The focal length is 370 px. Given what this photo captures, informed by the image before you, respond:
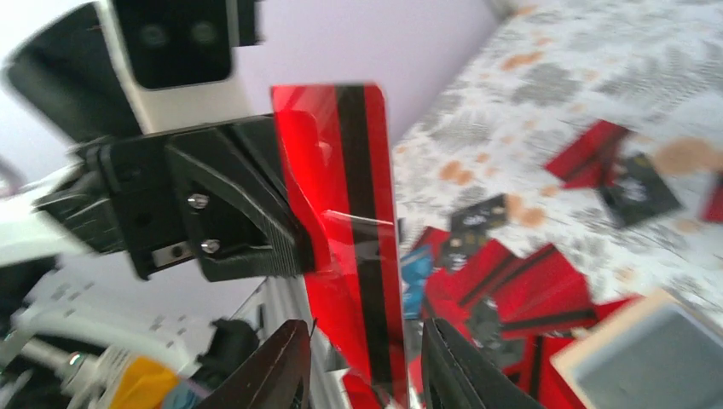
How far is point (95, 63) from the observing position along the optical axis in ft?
0.635

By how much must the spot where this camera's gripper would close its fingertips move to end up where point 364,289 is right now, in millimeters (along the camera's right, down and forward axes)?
(-2, -12, 3)

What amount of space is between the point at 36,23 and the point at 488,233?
68.3 cm

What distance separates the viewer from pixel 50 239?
0.287m

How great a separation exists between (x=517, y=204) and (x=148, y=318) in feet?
1.532

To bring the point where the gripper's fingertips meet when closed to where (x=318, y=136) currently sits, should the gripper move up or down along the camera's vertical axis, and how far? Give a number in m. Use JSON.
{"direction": "up", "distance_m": 0.052}

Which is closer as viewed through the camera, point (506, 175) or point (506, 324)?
point (506, 324)

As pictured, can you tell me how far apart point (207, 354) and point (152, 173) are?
0.371 meters

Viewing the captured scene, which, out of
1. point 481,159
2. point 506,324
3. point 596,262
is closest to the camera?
point 596,262

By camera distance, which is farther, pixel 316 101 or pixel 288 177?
pixel 288 177

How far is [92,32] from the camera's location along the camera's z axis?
0.190m

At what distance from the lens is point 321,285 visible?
11.7 centimetres

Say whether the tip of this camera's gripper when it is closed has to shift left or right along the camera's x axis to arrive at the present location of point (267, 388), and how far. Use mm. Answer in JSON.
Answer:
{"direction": "left", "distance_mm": 18}

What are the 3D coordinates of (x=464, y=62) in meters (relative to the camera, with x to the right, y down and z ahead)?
(0.219, -0.314, 0.789)

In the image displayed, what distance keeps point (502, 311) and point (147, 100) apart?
35.8cm

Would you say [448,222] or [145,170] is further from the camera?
[448,222]

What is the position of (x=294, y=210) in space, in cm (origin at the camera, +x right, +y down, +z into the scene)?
(-2.2, 0.1, 11.7)

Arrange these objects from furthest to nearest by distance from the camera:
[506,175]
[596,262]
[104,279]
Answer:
[104,279] > [506,175] > [596,262]

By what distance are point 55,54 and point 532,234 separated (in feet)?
1.399

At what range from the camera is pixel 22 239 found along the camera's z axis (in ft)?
0.960

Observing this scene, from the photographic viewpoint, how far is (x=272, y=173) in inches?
5.36

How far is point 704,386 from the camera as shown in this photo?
0.775 feet

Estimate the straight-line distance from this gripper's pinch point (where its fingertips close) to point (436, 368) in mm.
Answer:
20

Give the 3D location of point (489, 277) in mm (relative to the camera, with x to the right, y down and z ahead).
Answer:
(143, 78, 411)

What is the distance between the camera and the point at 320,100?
8.8cm

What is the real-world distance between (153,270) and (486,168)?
0.459 metres

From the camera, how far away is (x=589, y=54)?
51.3 cm
